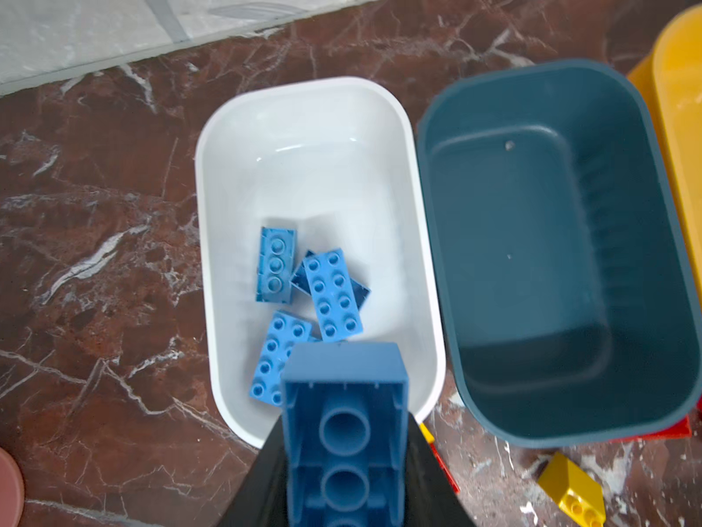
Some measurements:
Tell me which of the spot at (24, 100) and the white tub at (315, 113) is more distant from the lens. the spot at (24, 100)
What's farther from the viewpoint: the spot at (81, 232) or the spot at (649, 159)? the spot at (81, 232)
What is the distance between the white tub at (315, 113) and the spot at (649, 159), measured point to point? 24.5 centimeters
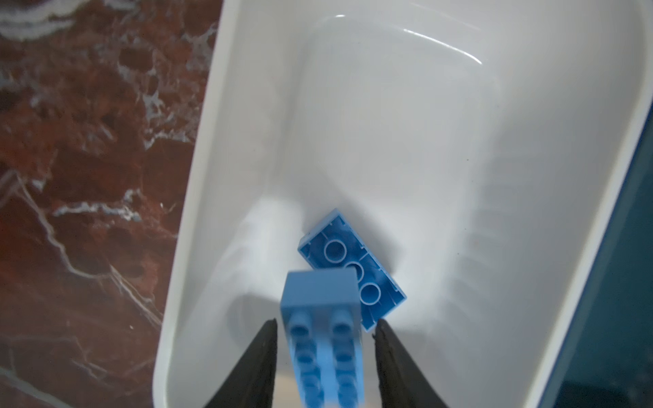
Tell me which of the blurred blue brick at (318, 293) and the spot at (328, 106) is more distant from the lens. the spot at (328, 106)
What is the distance between the spot at (414, 152) and the blurred blue brick at (318, 293), measured point to point? 10.6 centimeters
